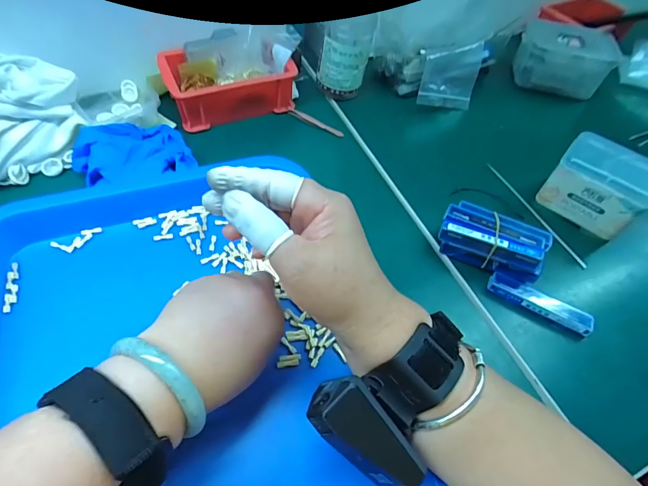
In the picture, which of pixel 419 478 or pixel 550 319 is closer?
pixel 419 478

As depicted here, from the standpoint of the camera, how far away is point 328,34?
0.478 m

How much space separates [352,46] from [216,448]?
1.480ft

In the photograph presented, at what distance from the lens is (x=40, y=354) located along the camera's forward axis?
29.9 centimetres

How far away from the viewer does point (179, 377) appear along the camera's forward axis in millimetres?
198

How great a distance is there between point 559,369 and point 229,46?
1.616 feet

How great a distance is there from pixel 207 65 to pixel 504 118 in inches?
18.26

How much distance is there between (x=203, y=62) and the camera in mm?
472

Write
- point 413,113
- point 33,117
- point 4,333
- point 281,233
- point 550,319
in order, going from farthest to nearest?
1. point 413,113
2. point 33,117
3. point 550,319
4. point 4,333
5. point 281,233

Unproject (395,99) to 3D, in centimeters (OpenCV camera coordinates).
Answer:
(10.4, -20.8, 55.9)

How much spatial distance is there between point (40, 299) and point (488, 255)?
0.394m

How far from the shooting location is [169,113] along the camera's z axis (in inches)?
17.93

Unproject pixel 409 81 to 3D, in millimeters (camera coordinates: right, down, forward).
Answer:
(116, -220, 525)

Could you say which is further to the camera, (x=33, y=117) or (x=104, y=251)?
(x=33, y=117)

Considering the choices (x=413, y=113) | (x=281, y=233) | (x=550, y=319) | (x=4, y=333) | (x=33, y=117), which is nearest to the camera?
(x=281, y=233)

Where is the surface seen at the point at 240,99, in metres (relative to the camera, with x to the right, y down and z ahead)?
(-0.099, -0.169, 0.454)

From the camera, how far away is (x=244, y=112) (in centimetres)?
47.3

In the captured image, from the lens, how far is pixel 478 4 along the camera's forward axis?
1.740 feet

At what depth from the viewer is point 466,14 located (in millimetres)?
518

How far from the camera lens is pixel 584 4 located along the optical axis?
2.284ft

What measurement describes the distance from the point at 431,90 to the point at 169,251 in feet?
1.244

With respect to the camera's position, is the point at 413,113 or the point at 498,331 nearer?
the point at 498,331

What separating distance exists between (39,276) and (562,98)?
2.358 ft
